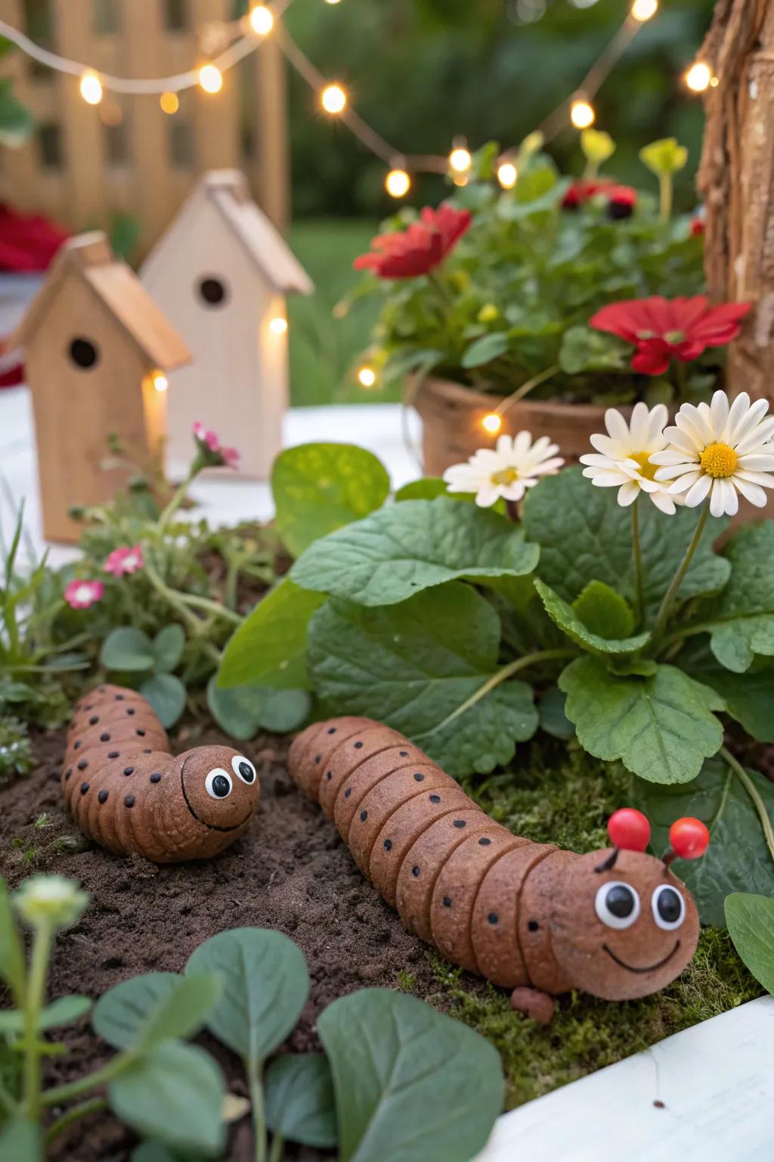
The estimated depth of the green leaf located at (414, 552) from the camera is sixty-four centimetres.
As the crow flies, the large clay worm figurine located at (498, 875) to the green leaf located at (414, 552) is fourteen centimetres.
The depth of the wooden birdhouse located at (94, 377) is eighty centimetres.
